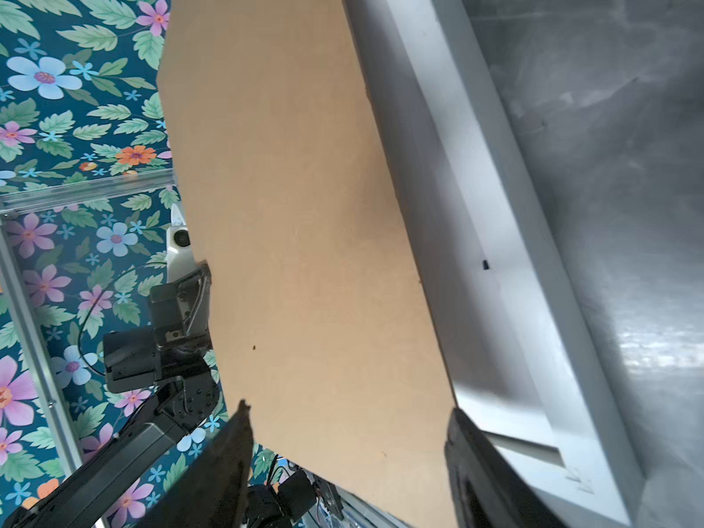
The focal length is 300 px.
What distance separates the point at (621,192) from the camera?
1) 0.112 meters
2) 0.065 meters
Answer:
1) 0.112 meters
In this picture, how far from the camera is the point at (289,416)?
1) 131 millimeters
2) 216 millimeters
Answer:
2) 216 millimeters
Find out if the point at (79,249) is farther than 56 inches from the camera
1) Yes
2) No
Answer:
2) No
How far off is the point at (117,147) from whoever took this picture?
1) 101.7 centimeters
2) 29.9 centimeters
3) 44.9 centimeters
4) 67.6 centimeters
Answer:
4) 67.6 centimeters
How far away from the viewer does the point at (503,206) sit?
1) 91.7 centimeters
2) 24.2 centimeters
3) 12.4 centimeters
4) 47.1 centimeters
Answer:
3) 12.4 centimeters
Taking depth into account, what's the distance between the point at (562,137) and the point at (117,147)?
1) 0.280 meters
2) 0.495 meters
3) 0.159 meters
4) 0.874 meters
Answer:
4) 0.874 meters
